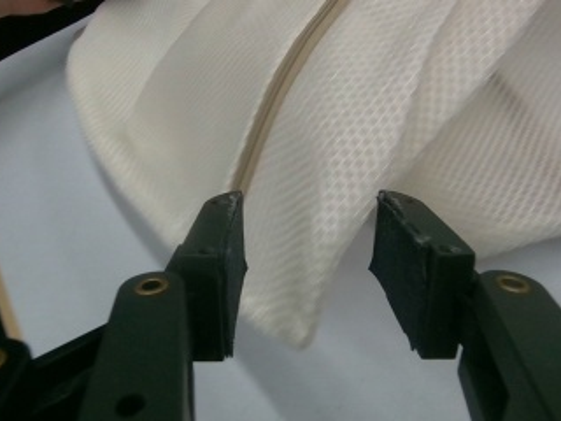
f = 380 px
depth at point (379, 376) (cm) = 18
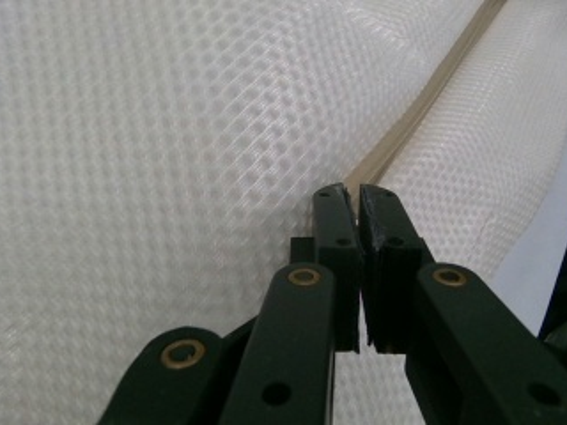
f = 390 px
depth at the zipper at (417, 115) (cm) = 17
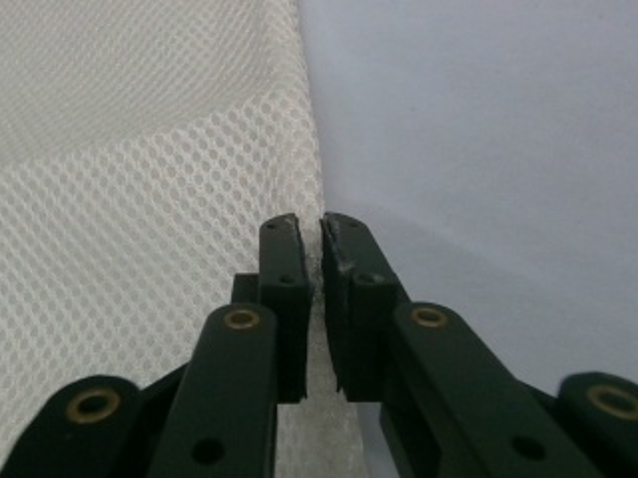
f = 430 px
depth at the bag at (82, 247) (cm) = 12
